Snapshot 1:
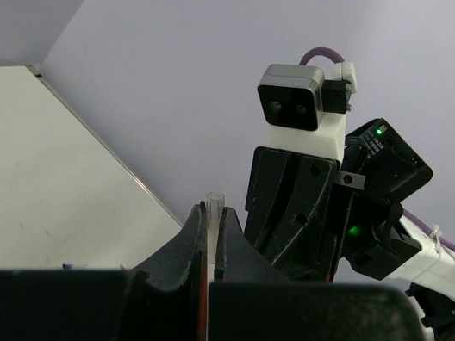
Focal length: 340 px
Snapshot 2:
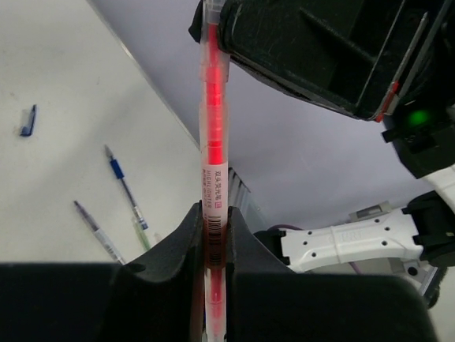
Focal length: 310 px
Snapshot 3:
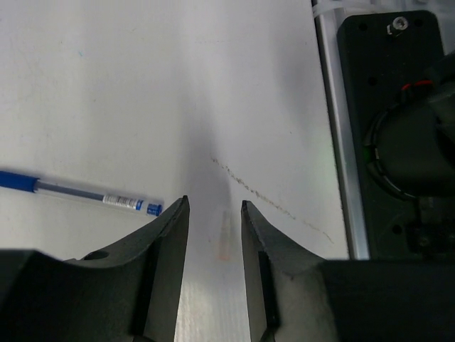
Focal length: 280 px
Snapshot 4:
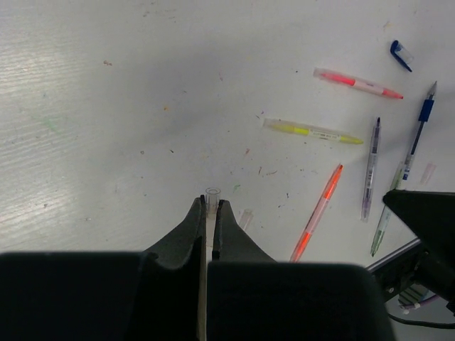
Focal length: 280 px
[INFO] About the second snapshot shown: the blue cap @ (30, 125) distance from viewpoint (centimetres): 37.1
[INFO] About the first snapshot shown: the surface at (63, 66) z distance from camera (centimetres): 78.2
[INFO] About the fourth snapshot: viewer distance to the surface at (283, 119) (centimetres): 29.2
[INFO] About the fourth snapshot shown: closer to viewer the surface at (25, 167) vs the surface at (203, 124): surface at (25, 167)
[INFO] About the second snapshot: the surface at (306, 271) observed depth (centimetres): 47.9
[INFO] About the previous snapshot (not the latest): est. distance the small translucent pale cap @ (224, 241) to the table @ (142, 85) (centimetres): 12.1
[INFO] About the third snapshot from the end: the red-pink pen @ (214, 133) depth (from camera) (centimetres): 10.9
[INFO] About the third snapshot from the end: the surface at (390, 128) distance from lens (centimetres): 25.5
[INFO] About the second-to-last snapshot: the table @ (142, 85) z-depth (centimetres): 19.4
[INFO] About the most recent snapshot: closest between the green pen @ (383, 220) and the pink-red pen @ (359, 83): pink-red pen
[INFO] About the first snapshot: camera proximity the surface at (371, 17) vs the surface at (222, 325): surface at (222, 325)
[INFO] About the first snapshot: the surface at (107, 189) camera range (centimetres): 67.7
